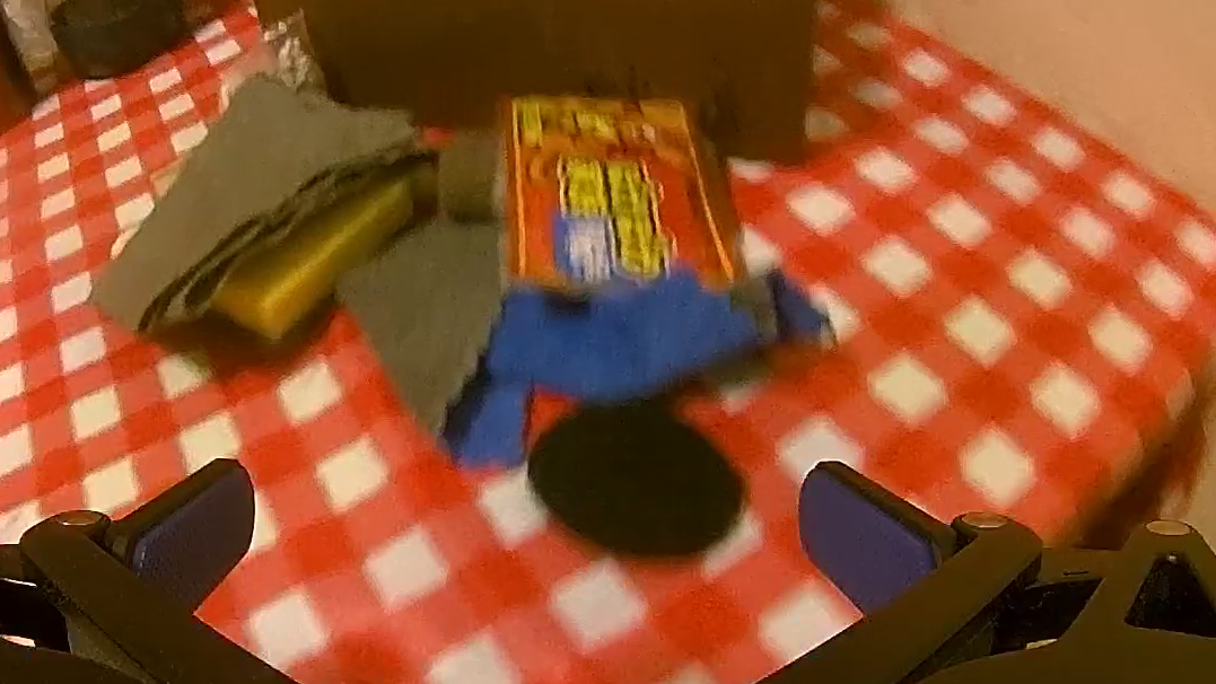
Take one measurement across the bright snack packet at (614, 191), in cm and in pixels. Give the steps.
Actual span ≈ 11.0 cm
Edges: (505, 192), (722, 191)
Span in the image = √((722 − 505)² + (192 − 191)²) = 217 px
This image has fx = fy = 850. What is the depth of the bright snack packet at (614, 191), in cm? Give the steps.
Depth = focal length × actual span ÷ span in the image = 850 × 11.0 ÷ 217 = 43.1 cm
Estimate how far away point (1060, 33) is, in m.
0.441
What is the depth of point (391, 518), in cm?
33.0
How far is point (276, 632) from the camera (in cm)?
29.7
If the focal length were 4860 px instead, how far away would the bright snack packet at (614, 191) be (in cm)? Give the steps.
Depth = focal length × actual span ÷ span in the image = 4860 × 11.0 ÷ 217 = 246.4 cm
